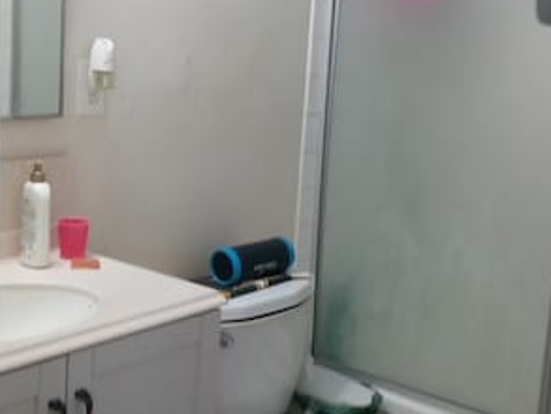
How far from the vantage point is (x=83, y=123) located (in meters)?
2.06

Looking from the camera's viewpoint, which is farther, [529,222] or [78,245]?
[529,222]

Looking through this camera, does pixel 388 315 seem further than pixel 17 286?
Yes

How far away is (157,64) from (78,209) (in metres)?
0.39

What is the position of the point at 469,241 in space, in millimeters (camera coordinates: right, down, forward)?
(494, 88, 2485)

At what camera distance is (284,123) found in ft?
8.46

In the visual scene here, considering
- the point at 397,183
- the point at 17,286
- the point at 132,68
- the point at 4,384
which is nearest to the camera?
the point at 4,384

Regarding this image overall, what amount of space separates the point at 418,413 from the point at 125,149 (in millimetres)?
1097

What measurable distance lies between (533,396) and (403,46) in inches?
37.3

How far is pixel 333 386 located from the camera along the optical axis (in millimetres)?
2562

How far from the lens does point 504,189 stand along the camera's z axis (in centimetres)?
241

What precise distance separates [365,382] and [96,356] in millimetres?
1296

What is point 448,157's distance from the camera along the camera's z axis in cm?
248

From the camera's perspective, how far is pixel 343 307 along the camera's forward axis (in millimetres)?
2732

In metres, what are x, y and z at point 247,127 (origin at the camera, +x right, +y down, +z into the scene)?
(-0.07, -0.21, 2.46)

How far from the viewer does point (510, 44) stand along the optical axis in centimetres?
236

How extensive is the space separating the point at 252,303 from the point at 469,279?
642 mm

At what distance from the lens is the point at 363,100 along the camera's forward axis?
103 inches

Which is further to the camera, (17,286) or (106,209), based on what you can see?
(106,209)

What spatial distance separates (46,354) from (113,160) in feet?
2.45

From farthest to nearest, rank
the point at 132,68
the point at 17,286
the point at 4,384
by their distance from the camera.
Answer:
the point at 132,68 → the point at 17,286 → the point at 4,384

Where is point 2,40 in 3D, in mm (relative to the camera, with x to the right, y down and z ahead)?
(-541, -331, 1833)

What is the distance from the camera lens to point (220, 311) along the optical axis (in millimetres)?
1959
